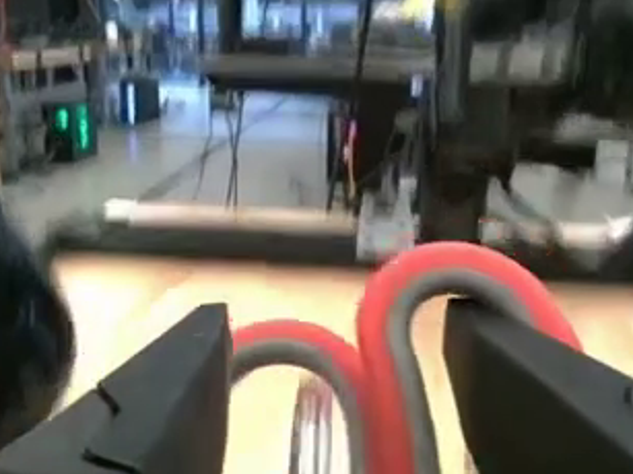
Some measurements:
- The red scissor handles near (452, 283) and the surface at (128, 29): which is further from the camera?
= surface at (128, 29)
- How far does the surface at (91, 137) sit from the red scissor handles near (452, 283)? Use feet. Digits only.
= 15.6
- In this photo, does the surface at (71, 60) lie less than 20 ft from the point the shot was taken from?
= Yes
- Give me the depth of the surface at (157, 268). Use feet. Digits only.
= 1.9
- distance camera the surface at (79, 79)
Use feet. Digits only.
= 14.6
